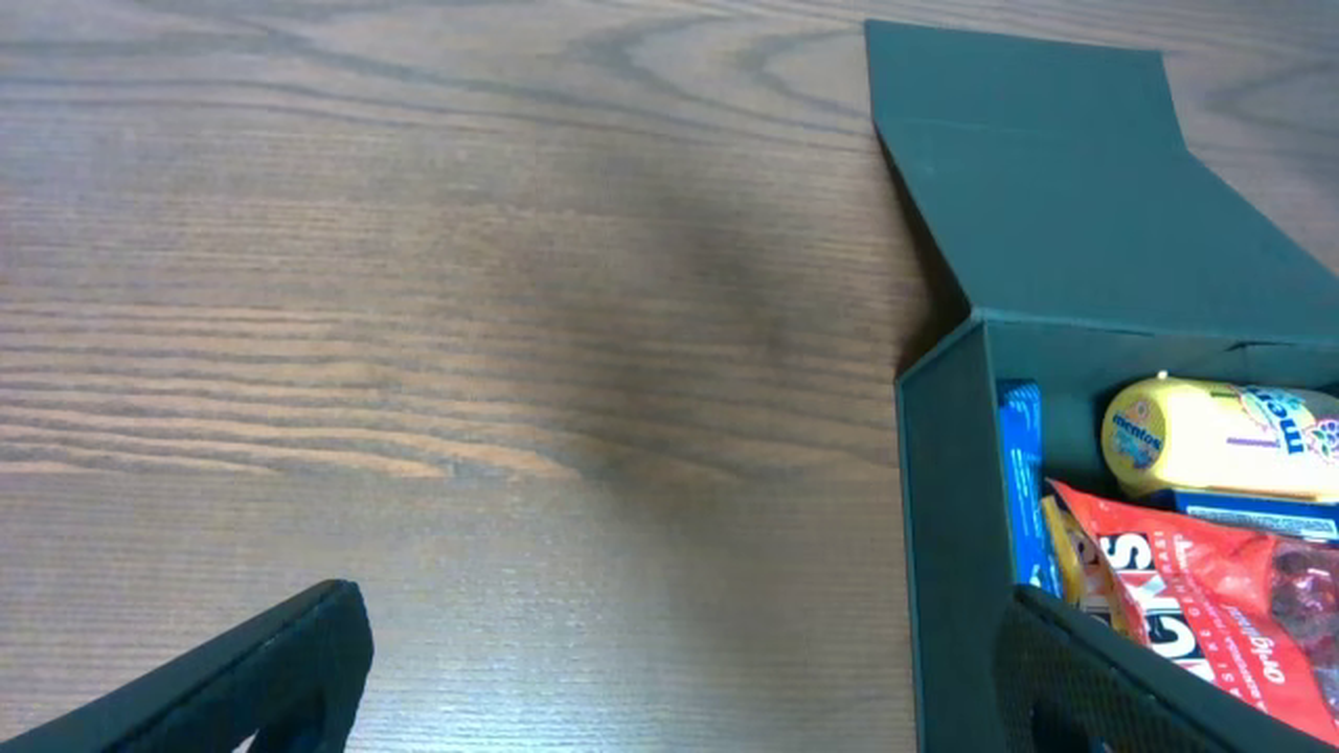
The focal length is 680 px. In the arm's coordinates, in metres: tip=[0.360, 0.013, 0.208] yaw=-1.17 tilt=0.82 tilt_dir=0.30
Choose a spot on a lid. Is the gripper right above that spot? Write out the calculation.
Lid: pixel (1095, 233)
Where the gripper would land: (618, 627)
Error right in the image ≈ 0.224 m
Error up in the image ≈ 0.183 m
Image right, in the arm's axes = (cos(yaw), sin(yaw)) = (cos(-1.17), sin(-1.17)) = (0.390, -0.921)
Image up, in the arm's axes = (-sin(yaw), cos(yaw)) = (0.921, 0.390)
Move = error right × image right + error up × image up = 0.224 × (0.390, -0.921) + 0.183 × (0.921, 0.390) = (0.256, -0.135) m
Target = tip + move = (0.360, 0.013) + (0.256, -0.135) = (0.616, -0.122) m
Distance to move = √(0.256² + (-0.135)²) = 0.289 m
Lined up (within 0.02 m)? 0.289 ≥ 0.02, so no
